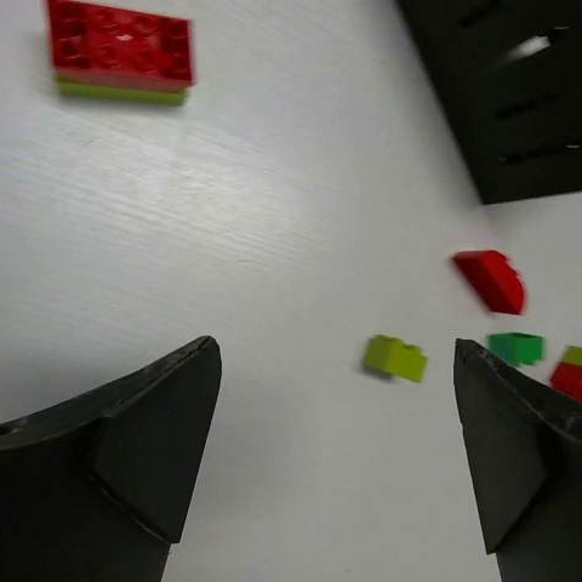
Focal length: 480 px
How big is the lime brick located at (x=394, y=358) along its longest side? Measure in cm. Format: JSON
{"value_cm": 4}
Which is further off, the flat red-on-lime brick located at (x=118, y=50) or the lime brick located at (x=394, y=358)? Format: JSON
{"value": "lime brick"}
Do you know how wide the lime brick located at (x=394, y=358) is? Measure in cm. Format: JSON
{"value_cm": 2}
